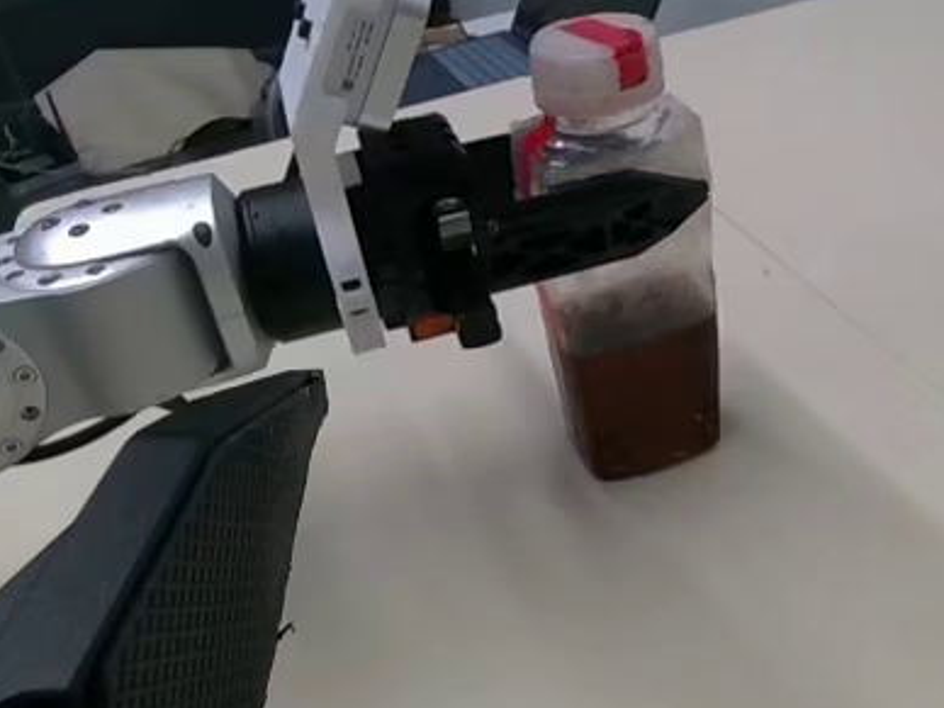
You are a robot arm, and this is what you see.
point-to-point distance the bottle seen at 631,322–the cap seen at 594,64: 0.09 m.
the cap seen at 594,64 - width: 0.04 m.
